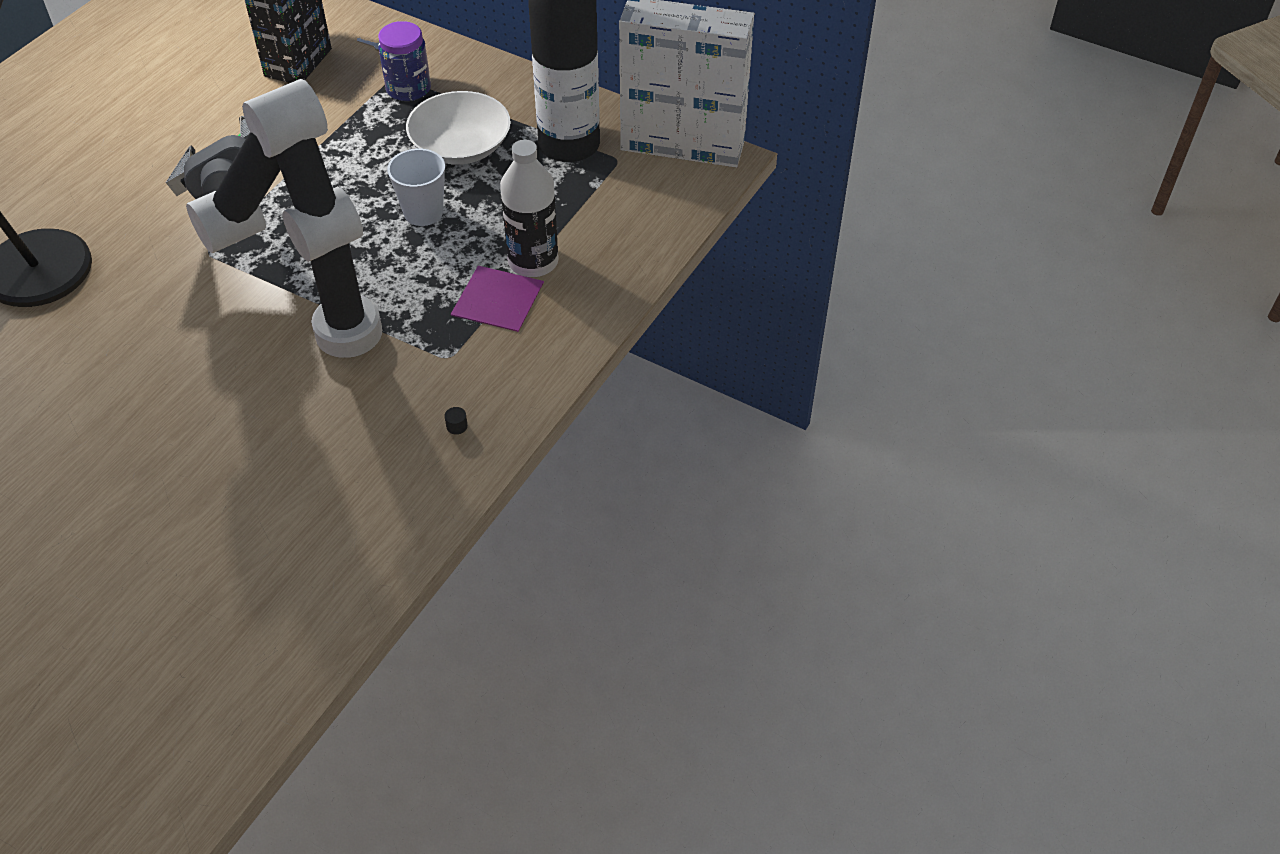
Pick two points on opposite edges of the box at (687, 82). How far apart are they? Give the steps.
Physical span ≈ 17.4 cm
Edges: (620, 77), (748, 87)
Span in the image = sqrt((748 - 620)^2 + (87 - 77)^2) = 128 px
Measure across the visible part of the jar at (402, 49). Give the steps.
Physical span ≈ 10.9 cm
Edges: (398, 22), (411, 100)
Span in the image = sqrt((411 - 398)^2 + (100 - 22)^2) = 79 px
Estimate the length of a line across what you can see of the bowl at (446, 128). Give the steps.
Physical span ≈ 14.2 cm
Edges: (406, 128), (508, 128)
Span in the image = 508 - 406 = 102 px
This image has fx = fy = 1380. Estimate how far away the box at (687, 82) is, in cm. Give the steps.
Distance = focal length * physical span / span in the image = 1380 * 17.4 / 128 = 187.6 cm
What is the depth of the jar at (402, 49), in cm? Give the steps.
Distance = focal length * physical span / span in the image = 1380 * 10.9 / 79 = 190.4 cm
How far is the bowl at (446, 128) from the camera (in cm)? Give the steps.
Distance = focal length * physical span / span in the image = 1380 * 14.2 / 102 = 192.1 cm
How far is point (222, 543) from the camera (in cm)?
153.3
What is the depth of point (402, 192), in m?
1.802
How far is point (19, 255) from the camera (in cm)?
179.2
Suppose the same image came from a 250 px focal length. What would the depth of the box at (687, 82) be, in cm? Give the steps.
Distance = focal length * physical span / span in the image = 250 * 17.4 / 128 = 34.0 cm
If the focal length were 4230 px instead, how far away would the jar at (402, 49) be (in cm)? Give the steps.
Distance = focal length * physical span / span in the image = 4230 * 10.9 / 79 = 583.6 cm
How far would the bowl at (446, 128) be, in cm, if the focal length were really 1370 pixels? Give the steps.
Distance = focal length * physical span / span in the image = 1370 * 14.2 / 102 = 190.7 cm
